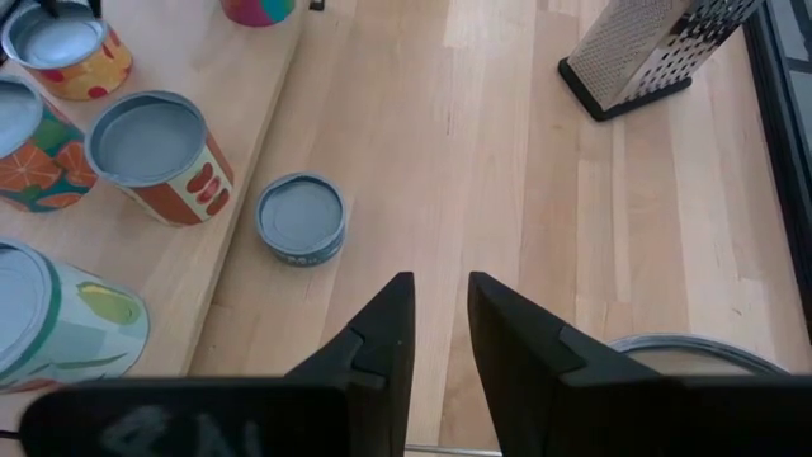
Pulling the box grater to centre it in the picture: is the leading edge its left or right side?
left
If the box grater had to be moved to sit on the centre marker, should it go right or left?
left
